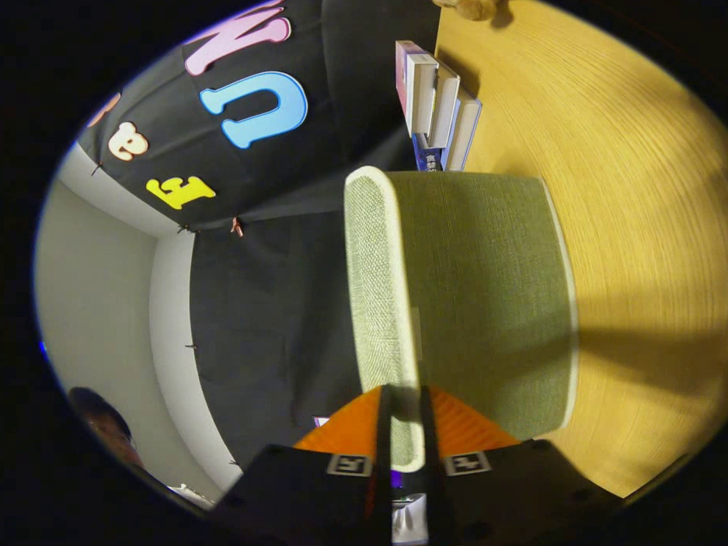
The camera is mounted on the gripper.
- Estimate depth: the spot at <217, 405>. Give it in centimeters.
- 107.3 cm.
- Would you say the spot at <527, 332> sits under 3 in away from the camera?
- No.
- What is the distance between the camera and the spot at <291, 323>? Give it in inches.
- 43.9 in.
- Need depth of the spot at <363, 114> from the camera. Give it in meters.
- 0.679 m.
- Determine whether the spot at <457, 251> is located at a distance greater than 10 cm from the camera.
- Yes.
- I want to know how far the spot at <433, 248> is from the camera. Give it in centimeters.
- 15.8 cm.
